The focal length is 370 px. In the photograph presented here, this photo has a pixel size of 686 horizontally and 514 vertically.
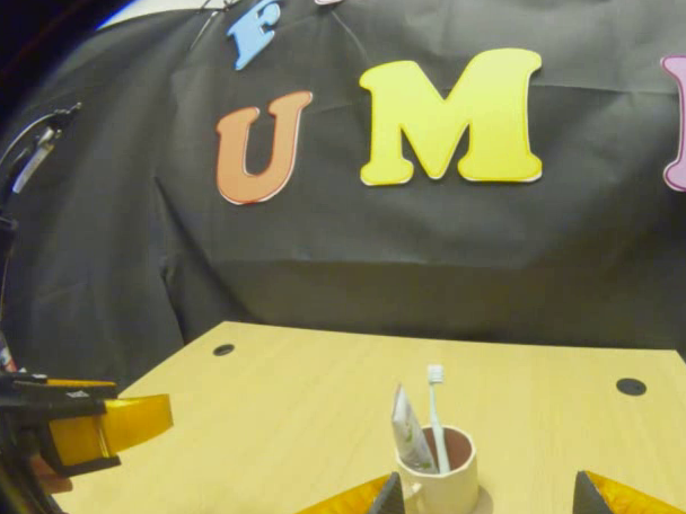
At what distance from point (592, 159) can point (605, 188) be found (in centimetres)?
6.4

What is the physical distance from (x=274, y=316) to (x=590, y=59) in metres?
0.936

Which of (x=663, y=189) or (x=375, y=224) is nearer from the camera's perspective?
(x=663, y=189)

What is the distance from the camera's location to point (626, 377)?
43.5cm

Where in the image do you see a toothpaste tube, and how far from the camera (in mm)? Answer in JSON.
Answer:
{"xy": [409, 436], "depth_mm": 265}

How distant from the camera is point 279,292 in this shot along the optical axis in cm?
88.1

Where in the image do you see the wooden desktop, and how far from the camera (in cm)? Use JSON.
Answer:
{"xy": [310, 414], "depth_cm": 51.3}

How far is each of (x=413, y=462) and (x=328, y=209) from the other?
0.619m

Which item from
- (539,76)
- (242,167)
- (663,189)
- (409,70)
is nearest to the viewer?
(663,189)

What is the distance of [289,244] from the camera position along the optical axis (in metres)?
0.844

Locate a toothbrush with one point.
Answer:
(436, 402)

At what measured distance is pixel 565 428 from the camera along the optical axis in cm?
36.0

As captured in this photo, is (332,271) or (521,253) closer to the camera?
(521,253)

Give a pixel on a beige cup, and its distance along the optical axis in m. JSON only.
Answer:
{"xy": [446, 484], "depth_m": 0.248}

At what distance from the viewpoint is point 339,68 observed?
0.740 m

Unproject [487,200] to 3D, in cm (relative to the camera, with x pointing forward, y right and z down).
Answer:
(62.7, 25.8, -12.6)

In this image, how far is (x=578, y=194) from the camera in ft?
1.710

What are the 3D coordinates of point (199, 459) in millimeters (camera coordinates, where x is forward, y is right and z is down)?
(429, -247, 298)

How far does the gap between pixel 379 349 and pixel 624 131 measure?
25.94 inches

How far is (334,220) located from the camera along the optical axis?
2.590ft

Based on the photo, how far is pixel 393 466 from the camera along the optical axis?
0.369 metres
